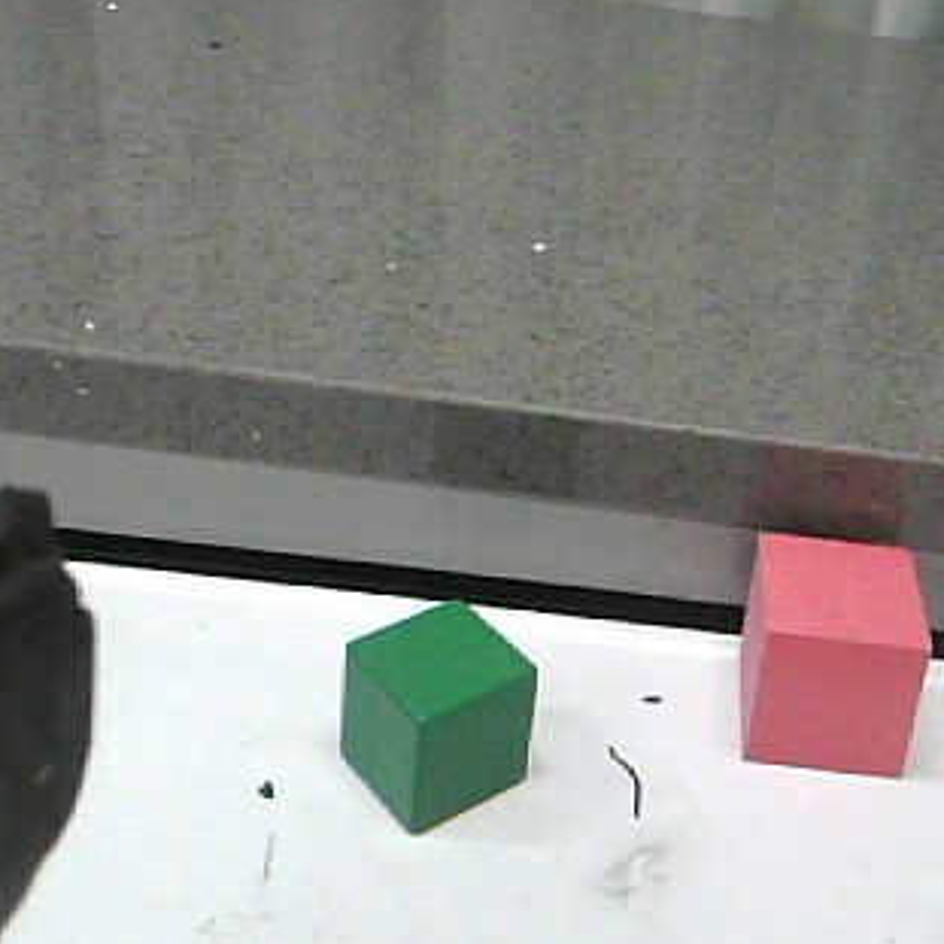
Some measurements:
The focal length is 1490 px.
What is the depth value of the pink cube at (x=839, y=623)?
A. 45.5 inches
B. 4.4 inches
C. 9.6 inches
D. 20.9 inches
D
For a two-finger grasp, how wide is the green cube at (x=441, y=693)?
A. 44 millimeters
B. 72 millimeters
B
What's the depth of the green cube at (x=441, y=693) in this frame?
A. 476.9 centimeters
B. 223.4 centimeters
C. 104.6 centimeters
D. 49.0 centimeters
D
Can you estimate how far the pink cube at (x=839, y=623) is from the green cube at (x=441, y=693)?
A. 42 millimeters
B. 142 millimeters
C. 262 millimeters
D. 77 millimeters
B
